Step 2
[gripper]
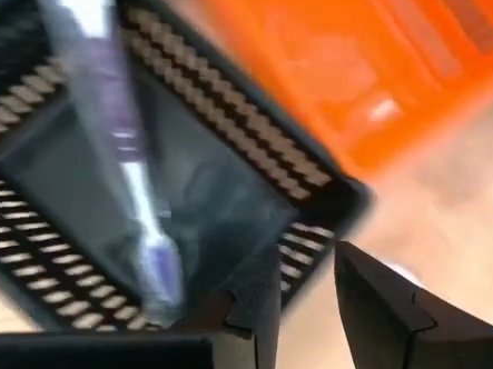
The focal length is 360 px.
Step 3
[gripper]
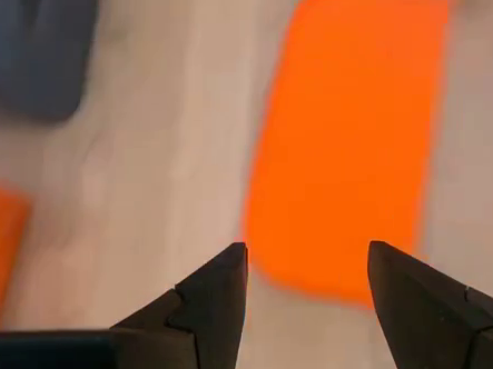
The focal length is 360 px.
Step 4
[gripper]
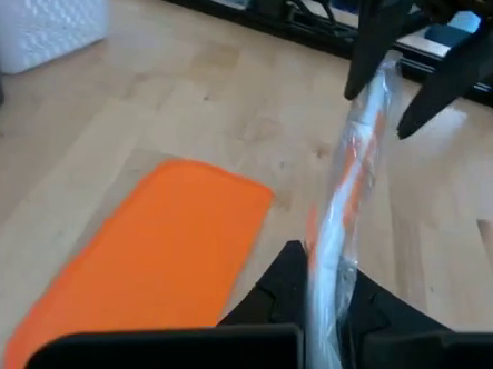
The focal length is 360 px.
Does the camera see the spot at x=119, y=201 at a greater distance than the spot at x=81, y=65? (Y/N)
N.

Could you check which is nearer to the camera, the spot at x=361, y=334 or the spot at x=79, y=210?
The spot at x=361, y=334.

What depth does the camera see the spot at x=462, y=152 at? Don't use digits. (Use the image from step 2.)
Twenty centimetres.

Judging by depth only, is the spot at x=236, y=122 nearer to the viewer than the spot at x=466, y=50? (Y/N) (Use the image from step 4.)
N.

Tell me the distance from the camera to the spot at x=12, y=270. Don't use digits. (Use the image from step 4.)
Twenty-three centimetres.

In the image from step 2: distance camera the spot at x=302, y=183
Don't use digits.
Sixteen centimetres.

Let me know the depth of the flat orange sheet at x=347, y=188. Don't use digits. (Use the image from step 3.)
Twenty-one centimetres.

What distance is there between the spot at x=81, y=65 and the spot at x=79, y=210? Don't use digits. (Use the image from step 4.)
Eighteen centimetres.

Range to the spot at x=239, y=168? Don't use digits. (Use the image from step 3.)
Twenty-two centimetres.

